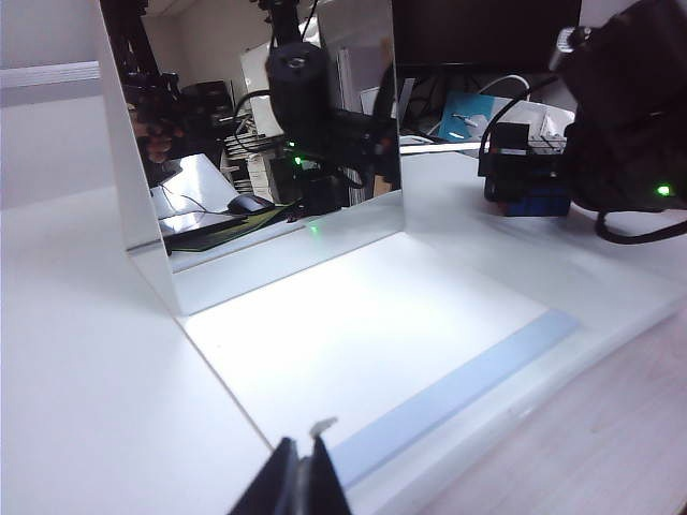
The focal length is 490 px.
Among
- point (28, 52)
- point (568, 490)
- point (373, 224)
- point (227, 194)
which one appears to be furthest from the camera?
point (28, 52)

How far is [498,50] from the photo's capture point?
621 mm

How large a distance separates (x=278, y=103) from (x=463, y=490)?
0.23 metres

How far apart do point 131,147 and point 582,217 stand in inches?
14.65

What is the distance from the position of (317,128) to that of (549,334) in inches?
7.68

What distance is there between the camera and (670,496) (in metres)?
0.20

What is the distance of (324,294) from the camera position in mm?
331

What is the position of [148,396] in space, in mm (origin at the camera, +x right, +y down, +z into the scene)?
(-104, 71, 251)

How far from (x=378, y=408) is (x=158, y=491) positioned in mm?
104

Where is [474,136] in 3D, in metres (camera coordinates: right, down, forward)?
(0.173, -0.173, 0.691)

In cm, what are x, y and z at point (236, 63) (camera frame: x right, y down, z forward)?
(-6.5, -10.9, 27.4)

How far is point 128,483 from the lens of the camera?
0.680 feet

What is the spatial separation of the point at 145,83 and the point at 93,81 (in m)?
0.34

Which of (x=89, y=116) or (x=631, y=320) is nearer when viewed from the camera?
(x=631, y=320)

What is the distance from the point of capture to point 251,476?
210 millimetres

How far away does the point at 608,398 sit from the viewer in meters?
0.25

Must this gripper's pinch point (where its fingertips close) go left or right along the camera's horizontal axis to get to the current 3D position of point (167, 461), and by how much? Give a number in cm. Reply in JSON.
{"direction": "left", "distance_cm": 7.2}

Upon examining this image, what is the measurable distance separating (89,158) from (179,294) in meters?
0.34

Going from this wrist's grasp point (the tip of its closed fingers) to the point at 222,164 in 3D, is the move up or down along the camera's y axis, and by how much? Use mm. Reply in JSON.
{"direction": "up", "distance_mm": 94}

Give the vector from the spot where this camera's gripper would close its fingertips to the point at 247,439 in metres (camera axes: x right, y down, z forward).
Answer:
(-0.040, 0.046, 0.132)

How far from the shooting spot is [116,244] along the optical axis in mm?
397

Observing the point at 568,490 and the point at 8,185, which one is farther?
the point at 8,185

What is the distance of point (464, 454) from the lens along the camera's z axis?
0.22m

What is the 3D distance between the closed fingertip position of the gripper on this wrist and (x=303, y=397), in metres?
0.16

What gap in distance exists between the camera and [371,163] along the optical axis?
0.36 meters

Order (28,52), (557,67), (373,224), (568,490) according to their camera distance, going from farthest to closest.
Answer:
(28,52) → (373,224) → (557,67) → (568,490)
